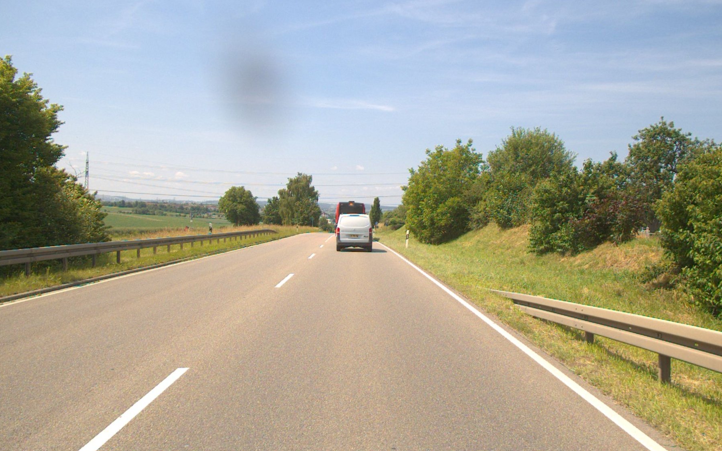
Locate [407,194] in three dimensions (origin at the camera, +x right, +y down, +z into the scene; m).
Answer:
(3.70, -2.37, 51.34)

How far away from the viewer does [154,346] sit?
7826 mm

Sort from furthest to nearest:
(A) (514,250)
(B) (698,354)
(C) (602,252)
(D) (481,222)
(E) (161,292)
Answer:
(D) (481,222), (A) (514,250), (C) (602,252), (E) (161,292), (B) (698,354)

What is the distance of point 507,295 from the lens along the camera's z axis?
39.5ft

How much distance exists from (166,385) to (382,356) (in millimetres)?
2432

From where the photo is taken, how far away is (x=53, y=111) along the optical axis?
2088 cm

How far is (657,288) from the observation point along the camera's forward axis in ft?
46.8

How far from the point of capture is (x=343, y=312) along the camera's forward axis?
35.2 feet

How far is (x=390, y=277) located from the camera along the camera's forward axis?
1799 cm

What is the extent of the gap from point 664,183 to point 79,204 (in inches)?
733

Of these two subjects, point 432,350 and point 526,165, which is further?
point 526,165

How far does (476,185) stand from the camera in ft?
155

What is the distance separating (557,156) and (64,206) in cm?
3697

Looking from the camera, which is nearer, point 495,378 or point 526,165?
point 495,378

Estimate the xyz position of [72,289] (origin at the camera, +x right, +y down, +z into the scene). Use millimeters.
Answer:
(-6102, 1304, 13904)

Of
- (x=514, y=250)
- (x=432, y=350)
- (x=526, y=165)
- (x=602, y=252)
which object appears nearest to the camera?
(x=432, y=350)

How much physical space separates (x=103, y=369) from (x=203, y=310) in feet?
13.9

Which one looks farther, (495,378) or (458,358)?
(458,358)

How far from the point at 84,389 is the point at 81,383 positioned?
0.24m

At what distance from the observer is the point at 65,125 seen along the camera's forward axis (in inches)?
831

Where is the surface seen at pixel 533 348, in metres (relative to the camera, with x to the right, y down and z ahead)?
(2.09, 1.43, 7.89)

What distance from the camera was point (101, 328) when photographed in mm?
9045

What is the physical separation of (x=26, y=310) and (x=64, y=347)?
146 inches
